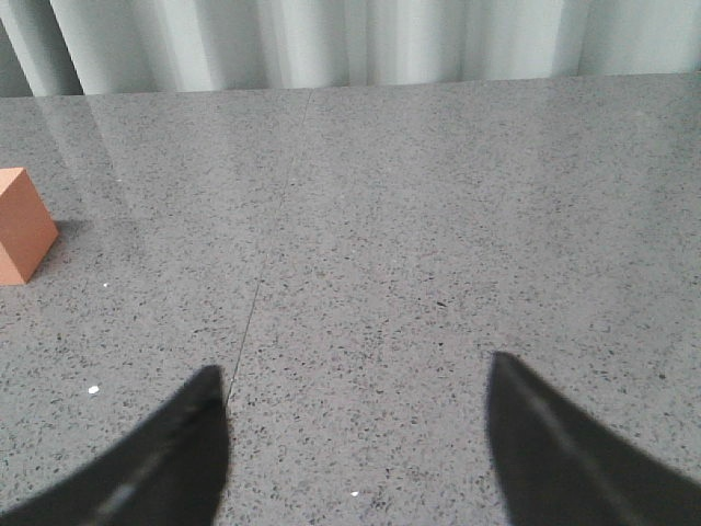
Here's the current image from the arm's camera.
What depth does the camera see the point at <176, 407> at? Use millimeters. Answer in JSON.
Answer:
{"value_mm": 93}
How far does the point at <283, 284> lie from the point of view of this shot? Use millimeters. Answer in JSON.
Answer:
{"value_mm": 370}
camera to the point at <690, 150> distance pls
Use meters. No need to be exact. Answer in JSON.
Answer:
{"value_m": 0.48}
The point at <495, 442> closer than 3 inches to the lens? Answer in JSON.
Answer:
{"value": false}
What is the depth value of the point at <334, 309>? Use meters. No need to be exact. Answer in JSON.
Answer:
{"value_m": 0.35}
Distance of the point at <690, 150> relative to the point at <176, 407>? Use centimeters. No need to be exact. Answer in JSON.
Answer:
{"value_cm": 52}
